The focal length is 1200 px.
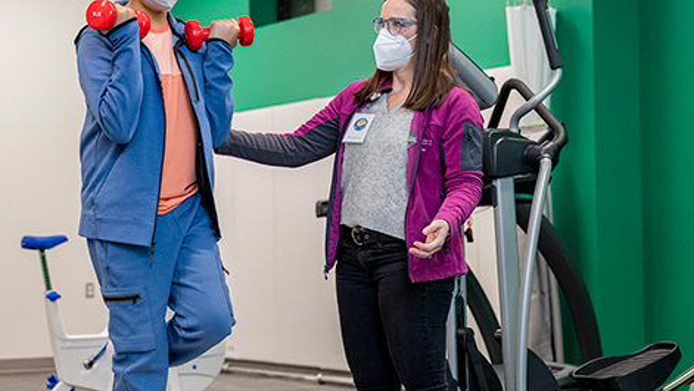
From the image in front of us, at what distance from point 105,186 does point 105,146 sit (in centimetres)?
9

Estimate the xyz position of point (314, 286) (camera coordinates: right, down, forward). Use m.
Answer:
(-0.21, 0.59, 7.72)

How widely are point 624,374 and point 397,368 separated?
122 cm

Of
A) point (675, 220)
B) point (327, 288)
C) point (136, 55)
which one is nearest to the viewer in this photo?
point (136, 55)

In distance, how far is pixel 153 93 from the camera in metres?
2.70

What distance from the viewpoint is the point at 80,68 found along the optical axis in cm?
269

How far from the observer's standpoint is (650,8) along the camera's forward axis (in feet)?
20.5

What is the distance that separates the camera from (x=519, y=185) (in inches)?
176

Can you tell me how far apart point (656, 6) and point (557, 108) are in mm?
703

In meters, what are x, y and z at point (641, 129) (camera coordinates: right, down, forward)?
(1.51, -0.34, 6.26)

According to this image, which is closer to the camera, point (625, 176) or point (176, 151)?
point (176, 151)

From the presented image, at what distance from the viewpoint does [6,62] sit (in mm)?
8861

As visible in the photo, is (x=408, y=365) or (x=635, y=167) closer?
(x=408, y=365)

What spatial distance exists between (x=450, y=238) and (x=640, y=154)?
3.57m

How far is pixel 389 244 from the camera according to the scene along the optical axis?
2.97 meters

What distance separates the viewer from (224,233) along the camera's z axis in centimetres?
876

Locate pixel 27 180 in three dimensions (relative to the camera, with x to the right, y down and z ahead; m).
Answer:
(-2.37, -0.11, 8.87)

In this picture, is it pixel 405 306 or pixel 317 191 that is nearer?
pixel 405 306

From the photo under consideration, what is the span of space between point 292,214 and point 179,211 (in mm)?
5184

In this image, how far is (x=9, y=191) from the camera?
8797 mm

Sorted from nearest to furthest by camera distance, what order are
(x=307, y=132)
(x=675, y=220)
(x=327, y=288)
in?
(x=307, y=132)
(x=675, y=220)
(x=327, y=288)

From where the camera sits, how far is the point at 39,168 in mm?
8928

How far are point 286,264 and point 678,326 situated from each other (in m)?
2.85
